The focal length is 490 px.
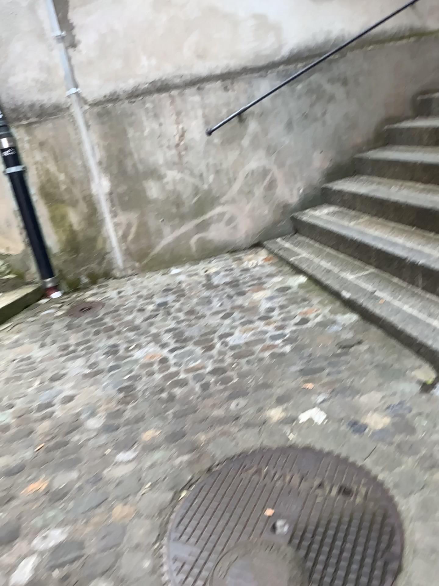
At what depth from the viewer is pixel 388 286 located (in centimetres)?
259

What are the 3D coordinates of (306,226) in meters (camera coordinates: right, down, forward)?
(0.68, -0.46, 3.76)

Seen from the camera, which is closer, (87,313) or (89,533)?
(89,533)

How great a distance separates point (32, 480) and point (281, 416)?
0.98m

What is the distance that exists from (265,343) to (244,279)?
87cm

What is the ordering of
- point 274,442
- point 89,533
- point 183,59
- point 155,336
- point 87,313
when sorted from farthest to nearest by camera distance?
point 183,59 > point 87,313 > point 155,336 > point 274,442 > point 89,533

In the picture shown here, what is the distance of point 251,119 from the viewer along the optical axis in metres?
3.81

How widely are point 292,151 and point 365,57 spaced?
91cm

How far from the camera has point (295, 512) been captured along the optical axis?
1481mm

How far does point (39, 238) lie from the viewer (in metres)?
3.73

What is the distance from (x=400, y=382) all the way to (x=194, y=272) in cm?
190

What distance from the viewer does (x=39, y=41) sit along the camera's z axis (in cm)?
347

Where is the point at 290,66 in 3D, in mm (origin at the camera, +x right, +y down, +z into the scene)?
(558, -1705, 3777)

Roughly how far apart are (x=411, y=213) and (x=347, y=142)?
4.38ft

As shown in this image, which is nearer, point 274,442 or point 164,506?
point 164,506

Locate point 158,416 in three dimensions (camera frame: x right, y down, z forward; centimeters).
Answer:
(-26, 55, 206)

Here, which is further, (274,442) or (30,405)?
(30,405)

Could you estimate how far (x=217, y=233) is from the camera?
3967mm

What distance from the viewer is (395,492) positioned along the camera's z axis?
1.47 m

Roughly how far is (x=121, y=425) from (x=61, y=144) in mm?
2408

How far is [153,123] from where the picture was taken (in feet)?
12.2

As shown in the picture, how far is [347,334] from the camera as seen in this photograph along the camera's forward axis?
2387 millimetres

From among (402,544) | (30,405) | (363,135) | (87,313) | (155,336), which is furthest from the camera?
(363,135)
